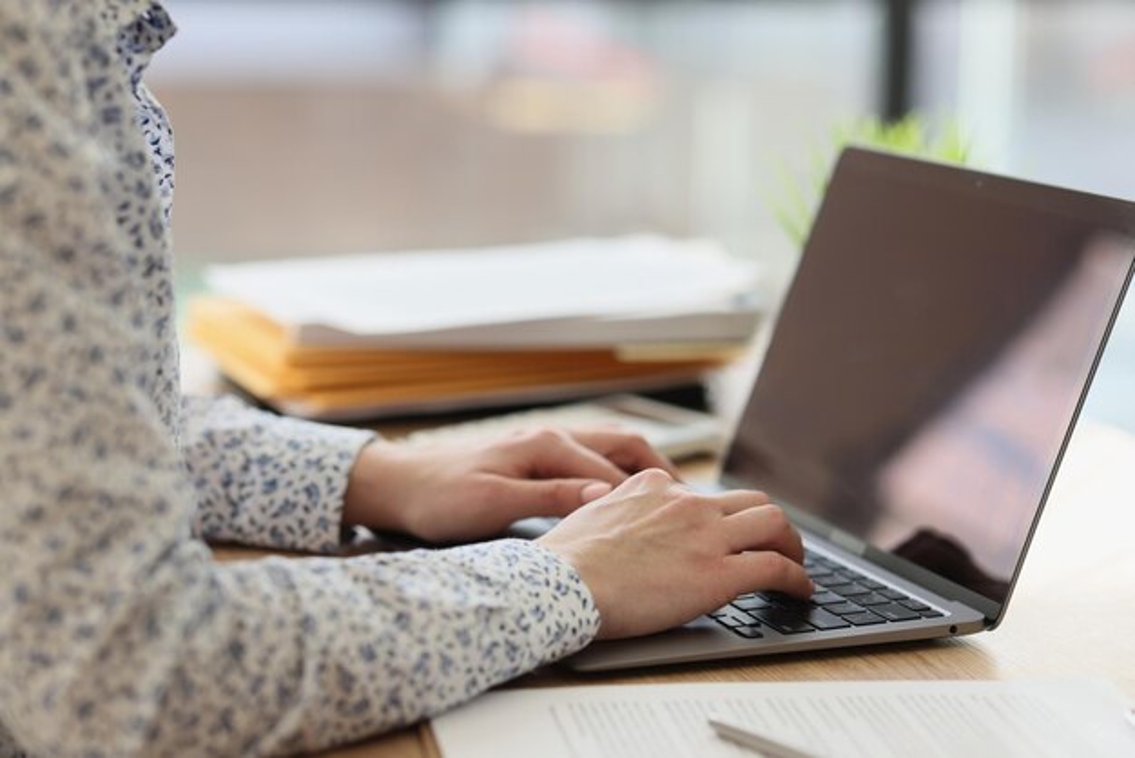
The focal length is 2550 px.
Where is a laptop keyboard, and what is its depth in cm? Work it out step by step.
Position in the image: (824, 604)
Endpoints: (709, 613), (938, 612)
Span in the image = sqrt((938 - 709)^2 + (613 - 612)^2) = 229 px
True span: about 9.4 cm
Distance = focal length * true span / span in the image = 2550 * 9.4 / 229 = 104.7 cm
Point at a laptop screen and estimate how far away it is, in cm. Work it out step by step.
Position in the image: (936, 361)
Endpoints: (860, 539), (1012, 184)
Span in the image = sqrt((1012 - 860)^2 + (539 - 184)^2) = 386 px
True span: about 17.2 cm
Distance = focal length * true span / span in the image = 2550 * 17.2 / 386 = 113.6 cm
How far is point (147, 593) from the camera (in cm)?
89.3
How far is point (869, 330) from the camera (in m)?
1.18
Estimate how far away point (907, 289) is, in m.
1.17
